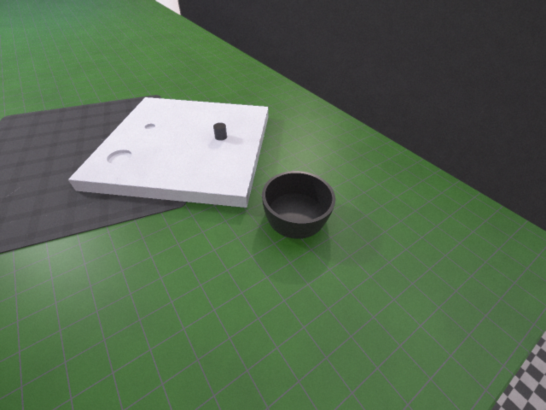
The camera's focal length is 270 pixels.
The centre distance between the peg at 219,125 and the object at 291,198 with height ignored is 151 mm.
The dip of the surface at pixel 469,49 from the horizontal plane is 90 degrees.
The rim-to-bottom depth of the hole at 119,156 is 4 mm.
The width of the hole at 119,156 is 28 mm.
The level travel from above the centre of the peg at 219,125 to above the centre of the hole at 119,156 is 124 mm.
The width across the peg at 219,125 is 16 mm.
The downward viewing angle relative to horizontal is 47 degrees.
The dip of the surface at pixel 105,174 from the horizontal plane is 0 degrees.
